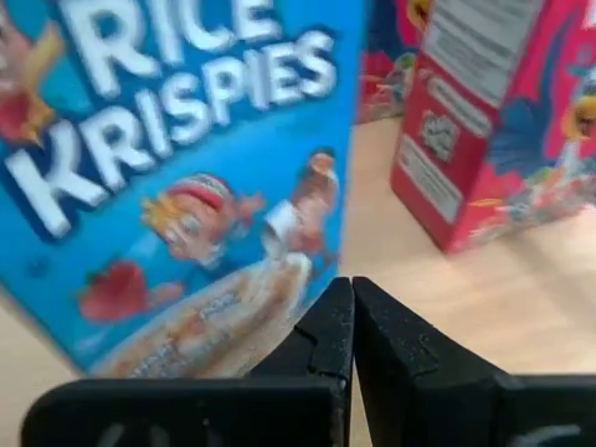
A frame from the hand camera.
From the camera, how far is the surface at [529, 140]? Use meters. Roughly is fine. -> about 0.11 meters
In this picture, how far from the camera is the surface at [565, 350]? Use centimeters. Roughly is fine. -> about 12 centimeters
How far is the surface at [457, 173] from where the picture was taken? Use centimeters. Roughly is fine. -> about 13 centimeters
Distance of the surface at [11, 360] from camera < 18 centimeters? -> yes
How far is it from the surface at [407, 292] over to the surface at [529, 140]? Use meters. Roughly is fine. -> about 0.06 meters
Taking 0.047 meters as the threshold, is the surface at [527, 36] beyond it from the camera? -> yes
